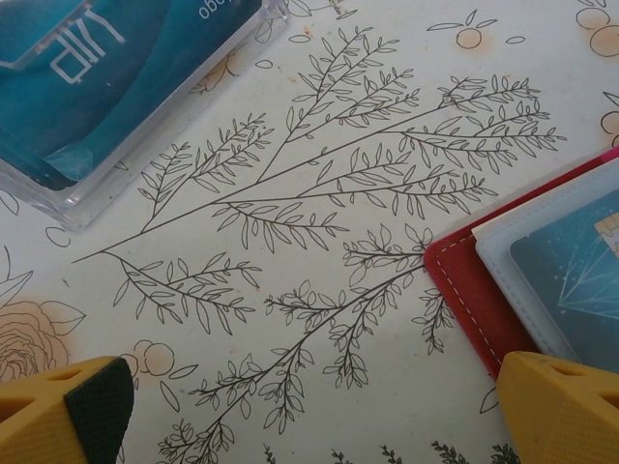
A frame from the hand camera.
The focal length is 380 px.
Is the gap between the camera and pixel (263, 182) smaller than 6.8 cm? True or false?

false

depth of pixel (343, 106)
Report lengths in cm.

~12.5 cm

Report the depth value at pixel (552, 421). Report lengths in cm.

~7.4 cm

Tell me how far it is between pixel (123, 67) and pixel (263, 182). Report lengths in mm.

~54 mm

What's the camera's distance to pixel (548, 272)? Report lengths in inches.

~3.7 in

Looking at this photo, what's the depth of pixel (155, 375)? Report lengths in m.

~0.109 m

